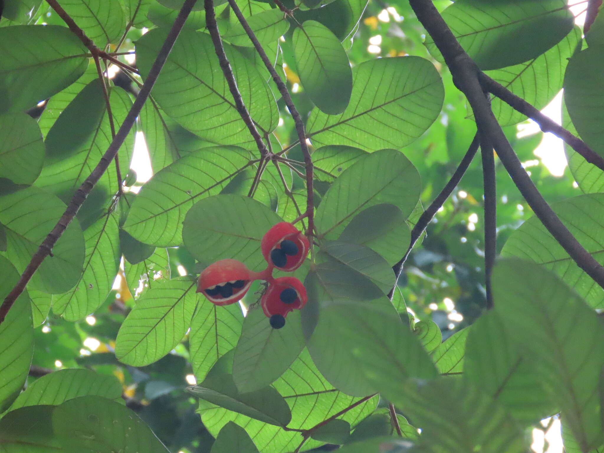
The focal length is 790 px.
Estimate the actual length of the green leaf near (206, 89). Report lengths in mm. About 163 millimetres
How wide does the hand have to open to take the green leaf near (206, 89)? Report lengths in mm. About 94 millimetres
From the camera's point of view, which is nearer: the cluster of red pods or the green leaf near (206, 89)? The cluster of red pods
The red seed pod near (224, 281) width? Report lengths in mm. About 47 millimetres
How much jaw opening does the thin twig near (488, 211) require? Report lengths in mm. About 11 millimetres
I need the width of the cluster of red pods. Report lengths in mm. About 89 millimetres
